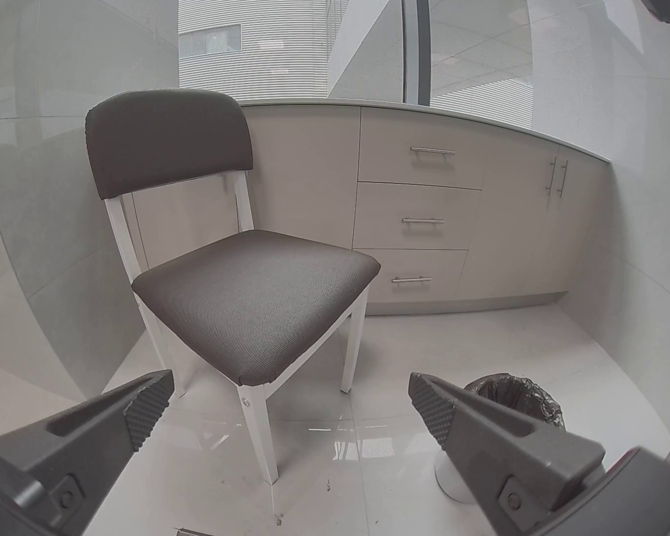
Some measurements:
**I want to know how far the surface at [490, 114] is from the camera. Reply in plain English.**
The camera sees the surface at [490, 114] at a depth of 111.8 centimetres.

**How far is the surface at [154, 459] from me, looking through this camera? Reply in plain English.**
From where the picture was taken, the surface at [154, 459] is about 43.3 centimetres away.

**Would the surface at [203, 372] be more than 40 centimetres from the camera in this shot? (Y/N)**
Y.

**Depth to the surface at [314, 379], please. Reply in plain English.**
Relative to the camera, the surface at [314, 379] sits at a depth of 76.5 centimetres.

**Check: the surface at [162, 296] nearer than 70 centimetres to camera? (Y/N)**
Y.

